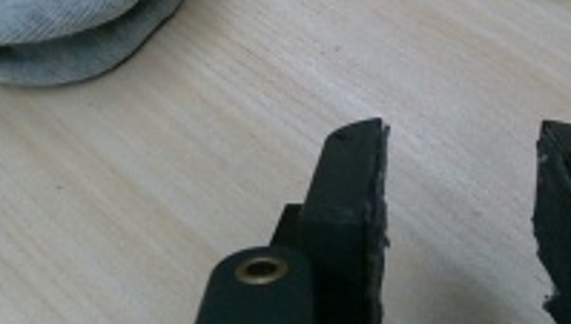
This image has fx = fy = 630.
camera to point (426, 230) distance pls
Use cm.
13.1 cm
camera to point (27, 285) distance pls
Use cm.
14.0 cm
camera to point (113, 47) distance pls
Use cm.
16.2 cm
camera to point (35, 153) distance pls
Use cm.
15.5 cm
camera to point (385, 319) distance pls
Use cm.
12.4 cm
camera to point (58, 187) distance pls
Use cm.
15.0 cm
